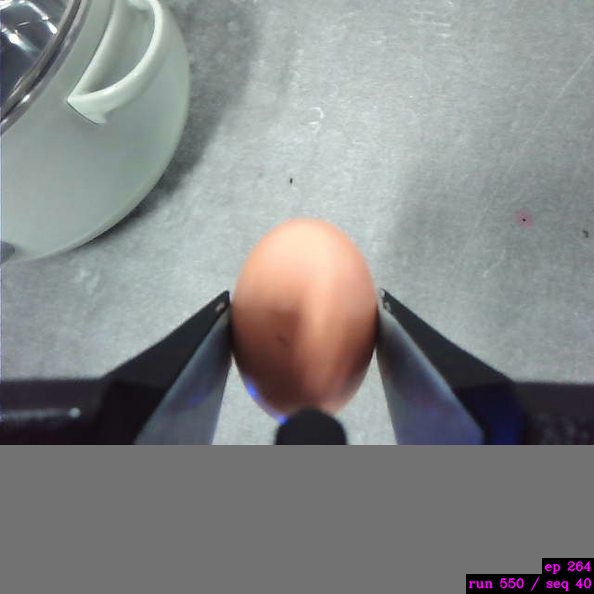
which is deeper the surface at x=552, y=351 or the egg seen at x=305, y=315 That's the surface at x=552, y=351.
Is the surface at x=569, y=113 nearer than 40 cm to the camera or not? Yes
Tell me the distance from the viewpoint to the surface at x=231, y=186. 31.5 cm, roughly.
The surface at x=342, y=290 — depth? Depth: 10.7 cm.
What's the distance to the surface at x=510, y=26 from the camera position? 31.1 cm or so.
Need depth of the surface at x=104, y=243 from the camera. I'd estimate 31.9 cm.
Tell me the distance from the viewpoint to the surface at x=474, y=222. The surface at x=474, y=222 sits about 27.9 cm away.
